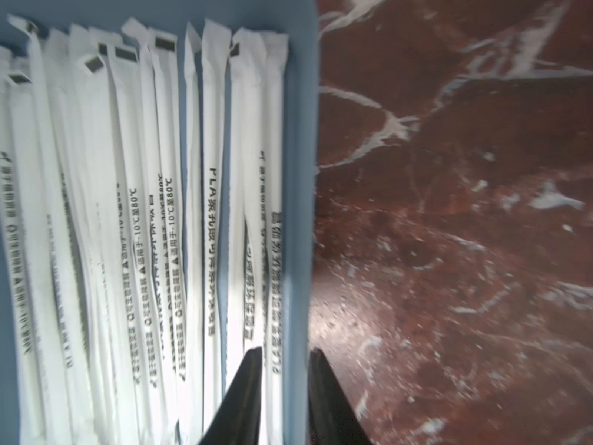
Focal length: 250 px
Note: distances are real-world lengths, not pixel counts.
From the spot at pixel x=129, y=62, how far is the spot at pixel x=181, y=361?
15.5 centimeters.
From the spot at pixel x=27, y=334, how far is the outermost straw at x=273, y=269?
15.1 centimeters.
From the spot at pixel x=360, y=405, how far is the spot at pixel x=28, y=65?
25.9 centimeters.
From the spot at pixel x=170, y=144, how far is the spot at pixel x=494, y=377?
22.5 centimeters.
